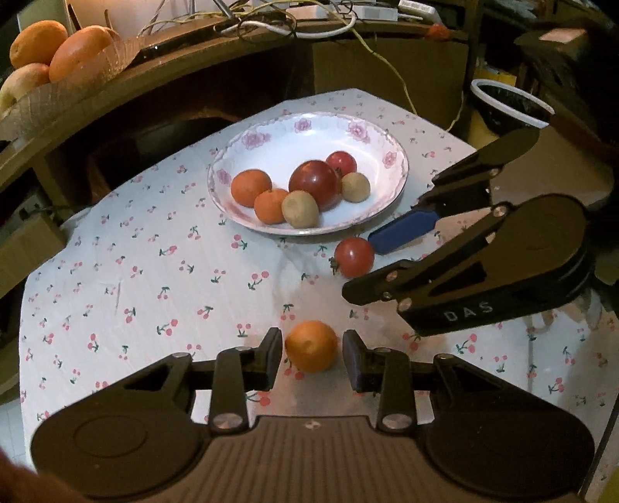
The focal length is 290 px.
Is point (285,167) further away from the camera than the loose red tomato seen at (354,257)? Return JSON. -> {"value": true}
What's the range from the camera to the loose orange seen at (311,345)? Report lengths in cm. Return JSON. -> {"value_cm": 15.1}
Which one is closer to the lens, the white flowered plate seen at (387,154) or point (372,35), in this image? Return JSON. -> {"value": "white flowered plate seen at (387,154)"}
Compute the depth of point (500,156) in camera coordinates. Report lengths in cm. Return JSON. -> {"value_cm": 12.7}
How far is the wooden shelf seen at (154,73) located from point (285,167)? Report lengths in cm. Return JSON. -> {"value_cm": 19.3}
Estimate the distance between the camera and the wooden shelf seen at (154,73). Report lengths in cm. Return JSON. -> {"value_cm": 22.9}
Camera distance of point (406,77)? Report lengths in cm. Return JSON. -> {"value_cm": 43.9}
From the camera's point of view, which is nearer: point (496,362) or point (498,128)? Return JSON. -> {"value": "point (496,362)"}
